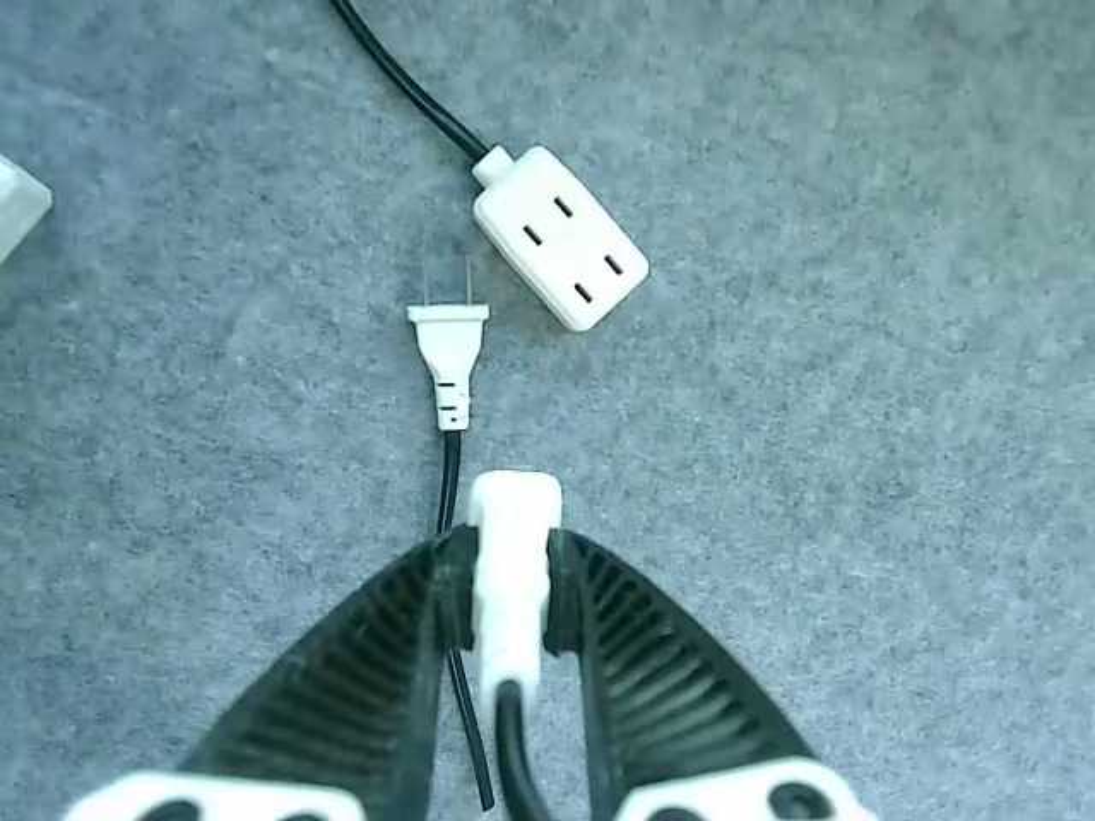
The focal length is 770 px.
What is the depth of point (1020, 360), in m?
0.279
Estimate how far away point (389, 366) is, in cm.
23.9
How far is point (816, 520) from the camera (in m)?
0.274
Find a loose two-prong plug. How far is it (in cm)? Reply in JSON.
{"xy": [449, 342], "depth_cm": 23.1}
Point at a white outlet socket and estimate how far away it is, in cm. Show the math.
Location: (560, 233)
Opposite edges: (487, 156), (617, 305)
Span in the image = √((617 − 487)² + (305 − 156)²) = 198 px
True span ≈ 5.8 cm
Depth = focal length × true span ÷ span in the image = 770 × 5.8 ÷ 198 = 22.6 cm
